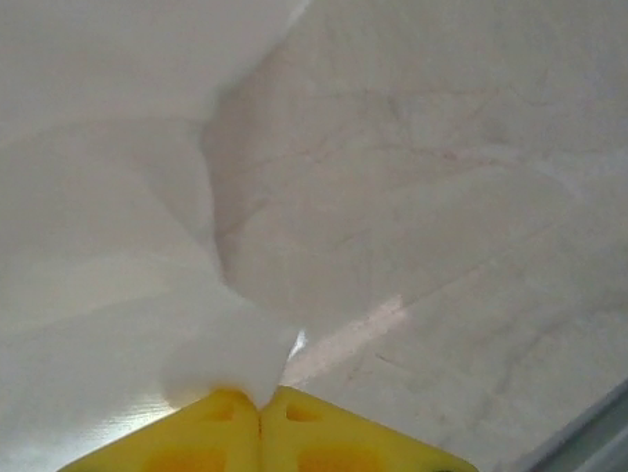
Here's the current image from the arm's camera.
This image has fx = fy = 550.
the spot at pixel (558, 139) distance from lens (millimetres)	274
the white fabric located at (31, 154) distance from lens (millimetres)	175
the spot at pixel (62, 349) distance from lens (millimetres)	179
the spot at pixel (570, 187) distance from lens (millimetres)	277
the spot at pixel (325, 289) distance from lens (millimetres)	222
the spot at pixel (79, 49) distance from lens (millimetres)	181
